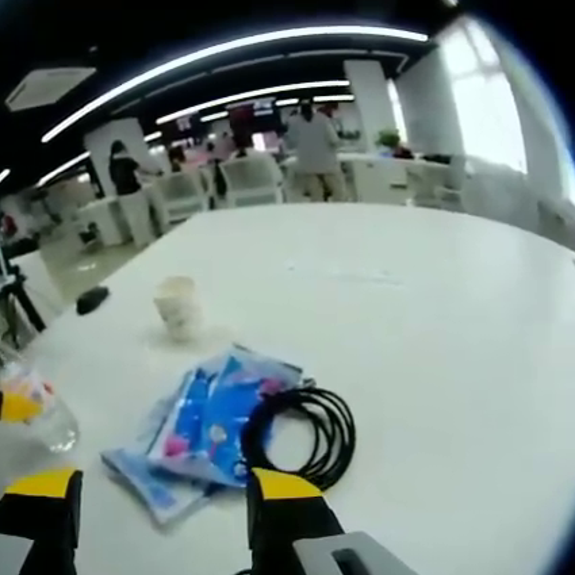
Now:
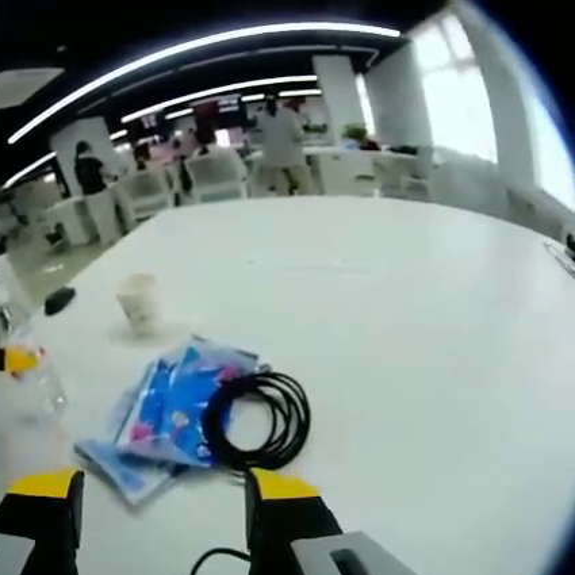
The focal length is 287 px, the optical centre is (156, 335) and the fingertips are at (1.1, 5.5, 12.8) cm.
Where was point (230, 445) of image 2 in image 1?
[270, 465]
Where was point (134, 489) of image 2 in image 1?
[164, 506]
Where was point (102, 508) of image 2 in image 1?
[127, 523]
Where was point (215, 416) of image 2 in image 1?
[255, 432]
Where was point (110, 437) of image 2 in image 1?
[141, 449]
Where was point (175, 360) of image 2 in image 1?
[215, 370]
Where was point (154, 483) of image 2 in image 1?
[187, 501]
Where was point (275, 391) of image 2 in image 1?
[319, 408]
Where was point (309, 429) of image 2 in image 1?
[353, 452]
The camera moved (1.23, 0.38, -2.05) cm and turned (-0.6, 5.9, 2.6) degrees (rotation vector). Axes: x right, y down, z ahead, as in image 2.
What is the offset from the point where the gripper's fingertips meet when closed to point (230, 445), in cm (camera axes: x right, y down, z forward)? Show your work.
In image 1: (270, 465)
Lens distortion: too large to triangulate
Depth ≈ 24.6 cm
Right of the camera ≈ 6.8 cm
Down from the camera ≈ 10.3 cm
From the fingertips = (right, down, depth) - fingertips = (6.8, 10.3, 24.6) - (1.1, 5.5, 12.8) = (5.7, 4.8, 11.8) cm
Between the fingers? no
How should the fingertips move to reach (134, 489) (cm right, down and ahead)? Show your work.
In image 1: (164, 506)
Lens distortion: too large to triangulate
Depth ≈ 24.3 cm
Right of the camera ≈ -2.1 cm
Down from the camera ≈ 14.6 cm
From the fingertips = (right, down, depth) - fingertips = (-2.1, 14.6, 24.3) - (1.1, 5.5, 12.8) = (-3.2, 9.1, 11.5) cm
Between the fingers? no
